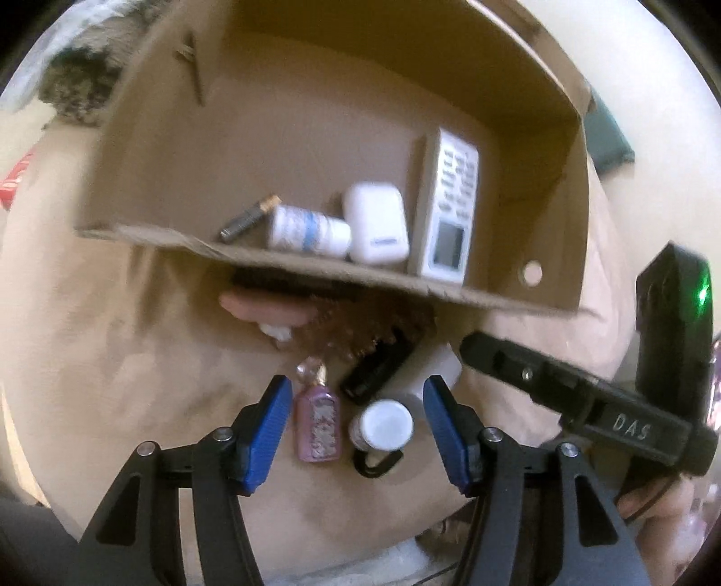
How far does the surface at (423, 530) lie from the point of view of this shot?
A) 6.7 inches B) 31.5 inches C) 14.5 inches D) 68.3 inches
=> A
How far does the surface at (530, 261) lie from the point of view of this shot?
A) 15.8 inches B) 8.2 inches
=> B
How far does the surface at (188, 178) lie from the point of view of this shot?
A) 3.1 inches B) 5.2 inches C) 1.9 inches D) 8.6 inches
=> B
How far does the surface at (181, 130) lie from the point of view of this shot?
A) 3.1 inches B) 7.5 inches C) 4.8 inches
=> C
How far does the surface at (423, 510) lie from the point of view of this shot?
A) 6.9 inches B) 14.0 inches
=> A
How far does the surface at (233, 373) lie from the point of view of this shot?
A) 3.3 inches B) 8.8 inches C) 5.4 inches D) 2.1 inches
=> C
